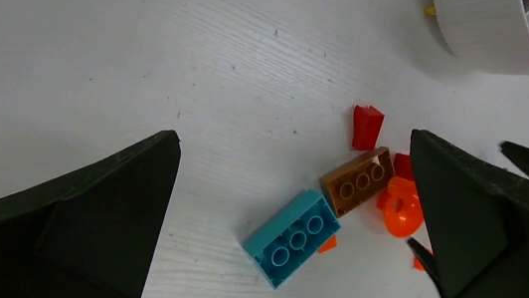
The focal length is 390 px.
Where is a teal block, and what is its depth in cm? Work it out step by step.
Location: (291, 235)
Edge pixels: (259, 265), (328, 206)
Size in pixels = √((328 - 259)² + (265 - 206)²) = 91 px
Physical size ≈ 6.2 cm
Depth = focal length · physical size / size in pixels = 390 · 6.2 / 91 = 26.6 cm
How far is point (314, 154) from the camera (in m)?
0.297
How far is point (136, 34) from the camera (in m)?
0.233
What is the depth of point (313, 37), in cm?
29.3
